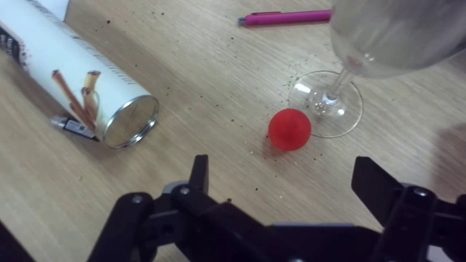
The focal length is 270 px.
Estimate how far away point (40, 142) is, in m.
0.313
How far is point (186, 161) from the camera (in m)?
0.300
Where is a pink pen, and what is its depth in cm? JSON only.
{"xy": [291, 18], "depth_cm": 33.3}
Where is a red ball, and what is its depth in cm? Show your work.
Position in the image: (289, 129)
Edge pixels: (268, 130), (311, 130)
Span in the image = 311 - 268 = 43 px
Real span ≈ 4.2 cm
Distance from the camera = focal length * real span / span in the image = 270 * 4.2 / 43 = 26.4 cm
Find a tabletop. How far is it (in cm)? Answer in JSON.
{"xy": [204, 98], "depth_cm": 31.8}
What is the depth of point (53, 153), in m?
0.309
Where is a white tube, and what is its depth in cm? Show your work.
Position in the image: (80, 69)
Edge pixels: (50, 95), (92, 45)
Span in the image = sqrt((92 - 50)^2 + (95 - 45)^2) = 65 px
Real span ≈ 6.8 cm
Distance from the camera = focal length * real span / span in the image = 270 * 6.8 / 65 = 28.2 cm
